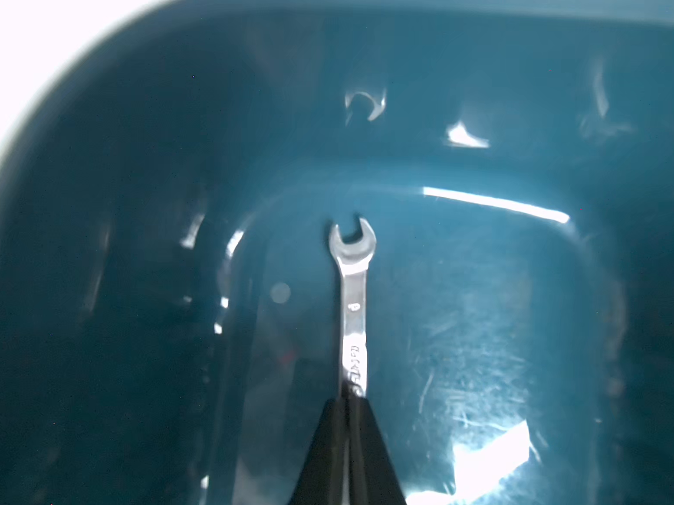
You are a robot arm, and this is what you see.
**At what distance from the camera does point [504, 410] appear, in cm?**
10.1 centimeters.

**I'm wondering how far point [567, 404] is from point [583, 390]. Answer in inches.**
0.3 inches.

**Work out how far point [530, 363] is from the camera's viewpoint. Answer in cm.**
10.0 centimeters.

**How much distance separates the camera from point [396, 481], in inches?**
2.5 inches.

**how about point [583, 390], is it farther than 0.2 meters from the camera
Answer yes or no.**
No.

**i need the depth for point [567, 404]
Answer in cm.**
9.9 centimeters.

